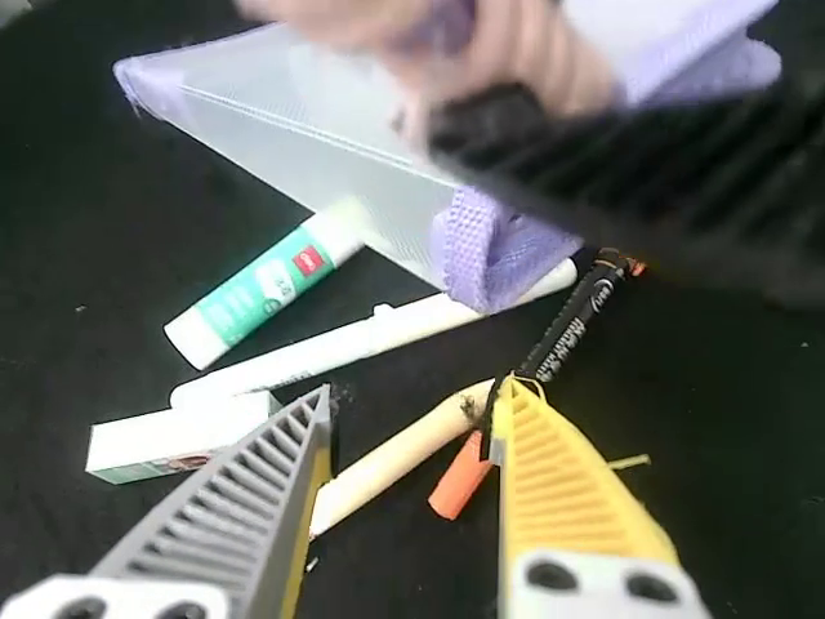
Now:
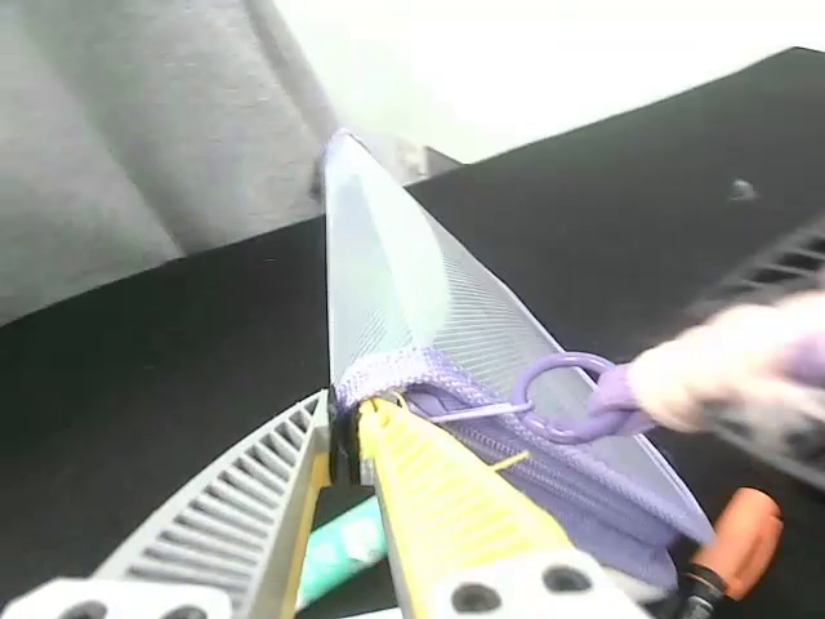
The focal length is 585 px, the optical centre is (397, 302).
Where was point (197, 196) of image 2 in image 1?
out of view
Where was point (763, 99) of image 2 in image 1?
out of view
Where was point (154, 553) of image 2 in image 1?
on the gripper
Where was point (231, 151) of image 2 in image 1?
out of view
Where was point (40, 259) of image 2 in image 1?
out of view
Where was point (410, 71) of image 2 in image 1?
out of view
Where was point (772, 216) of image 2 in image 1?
out of view
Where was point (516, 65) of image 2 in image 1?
out of view
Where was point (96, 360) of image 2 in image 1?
out of view
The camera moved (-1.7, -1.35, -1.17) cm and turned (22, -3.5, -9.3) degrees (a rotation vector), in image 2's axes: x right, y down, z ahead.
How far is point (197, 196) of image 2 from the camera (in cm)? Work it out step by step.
Match in image 1: out of view, so can't triangulate
Depth by eye ≈ 49.0 cm
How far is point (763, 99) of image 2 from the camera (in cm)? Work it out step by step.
Match in image 1: out of view, so can't triangulate
Depth by eye ≈ 54.0 cm
